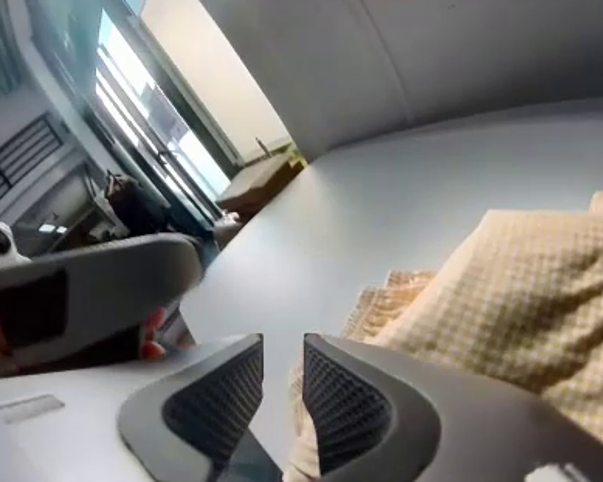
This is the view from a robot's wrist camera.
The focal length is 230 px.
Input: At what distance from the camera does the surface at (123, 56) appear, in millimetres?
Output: 1186 mm.
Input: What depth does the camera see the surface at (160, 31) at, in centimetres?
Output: 93.8 cm.
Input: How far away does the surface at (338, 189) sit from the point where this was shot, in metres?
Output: 0.470 m.
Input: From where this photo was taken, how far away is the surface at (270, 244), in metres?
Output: 0.457 m.
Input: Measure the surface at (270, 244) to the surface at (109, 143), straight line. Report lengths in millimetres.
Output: 3936 mm.
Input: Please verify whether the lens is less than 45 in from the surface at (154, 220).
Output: No.
